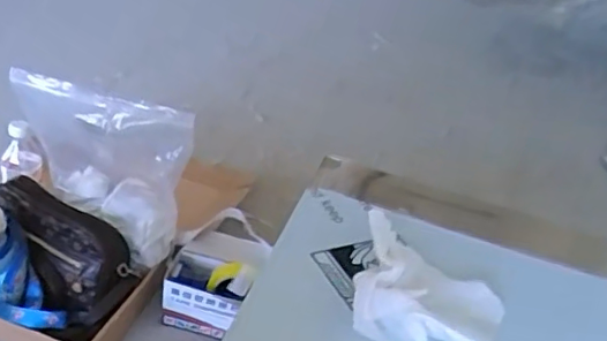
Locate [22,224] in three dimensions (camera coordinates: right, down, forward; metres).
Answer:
(-0.435, 0.082, 0.979)

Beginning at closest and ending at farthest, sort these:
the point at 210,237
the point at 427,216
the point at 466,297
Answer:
the point at 466,297 < the point at 427,216 < the point at 210,237

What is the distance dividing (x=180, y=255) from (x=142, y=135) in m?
0.224

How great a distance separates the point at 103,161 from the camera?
3.373 ft

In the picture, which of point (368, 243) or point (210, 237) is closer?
point (368, 243)

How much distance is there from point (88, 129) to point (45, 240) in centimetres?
18.2

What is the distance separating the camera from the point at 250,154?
1.614 meters

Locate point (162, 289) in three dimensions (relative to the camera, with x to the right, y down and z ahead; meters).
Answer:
(-0.225, 0.189, 1.015)

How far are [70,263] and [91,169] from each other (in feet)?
0.568

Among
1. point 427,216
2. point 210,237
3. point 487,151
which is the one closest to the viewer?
point 427,216

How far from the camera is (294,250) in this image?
55.5cm

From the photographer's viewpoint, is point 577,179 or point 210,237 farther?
point 577,179

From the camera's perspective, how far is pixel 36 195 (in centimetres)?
99.2

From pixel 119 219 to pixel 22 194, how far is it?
0.158 meters

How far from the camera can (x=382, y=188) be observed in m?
0.656

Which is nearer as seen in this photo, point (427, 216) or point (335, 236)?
point (335, 236)

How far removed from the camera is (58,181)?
1.027 meters

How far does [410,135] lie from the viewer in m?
2.075

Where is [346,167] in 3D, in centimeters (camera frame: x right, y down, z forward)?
(4.1, -0.2, 67.7)

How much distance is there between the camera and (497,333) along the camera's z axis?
1.709 ft

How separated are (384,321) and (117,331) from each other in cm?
60.2

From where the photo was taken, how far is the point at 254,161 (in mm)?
1593

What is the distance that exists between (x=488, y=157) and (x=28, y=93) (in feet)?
4.763
